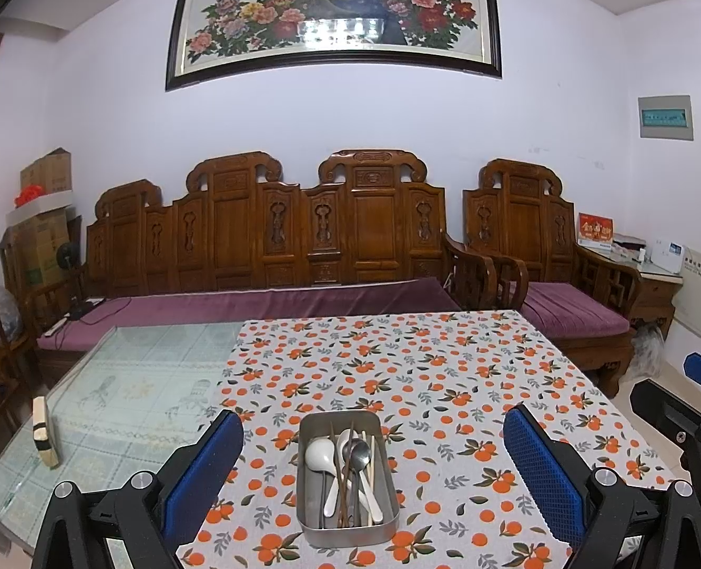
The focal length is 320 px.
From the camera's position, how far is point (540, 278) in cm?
153.7

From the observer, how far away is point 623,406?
3.449ft

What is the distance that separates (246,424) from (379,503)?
275 millimetres

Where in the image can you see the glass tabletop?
(138, 378)

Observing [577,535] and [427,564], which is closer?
[577,535]

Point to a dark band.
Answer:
(43, 444)

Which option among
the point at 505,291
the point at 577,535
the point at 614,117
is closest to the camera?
the point at 577,535

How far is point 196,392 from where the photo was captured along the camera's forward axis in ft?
1.978

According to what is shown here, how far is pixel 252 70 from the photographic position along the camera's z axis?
4.440 ft

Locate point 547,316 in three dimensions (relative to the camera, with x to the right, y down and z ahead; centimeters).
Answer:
(74.4, 10.6, 105.7)

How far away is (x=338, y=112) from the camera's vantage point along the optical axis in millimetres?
1445

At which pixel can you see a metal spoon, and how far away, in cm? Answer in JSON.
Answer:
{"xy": [359, 453], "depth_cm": 42.1}

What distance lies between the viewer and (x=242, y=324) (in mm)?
910

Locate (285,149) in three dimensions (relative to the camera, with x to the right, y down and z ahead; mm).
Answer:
(-330, -677, 1495)

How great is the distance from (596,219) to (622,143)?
646mm

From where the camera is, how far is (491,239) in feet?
5.063

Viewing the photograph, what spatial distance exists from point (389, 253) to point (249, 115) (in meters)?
1.020

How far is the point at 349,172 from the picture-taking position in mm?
1505

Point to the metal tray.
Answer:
(346, 527)

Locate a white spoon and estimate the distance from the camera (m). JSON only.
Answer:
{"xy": [317, 458], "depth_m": 0.410}

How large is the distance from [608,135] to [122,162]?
2.944 meters

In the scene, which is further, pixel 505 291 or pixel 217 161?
pixel 217 161

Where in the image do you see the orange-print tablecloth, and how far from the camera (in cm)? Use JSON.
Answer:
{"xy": [427, 372], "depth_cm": 65.4}
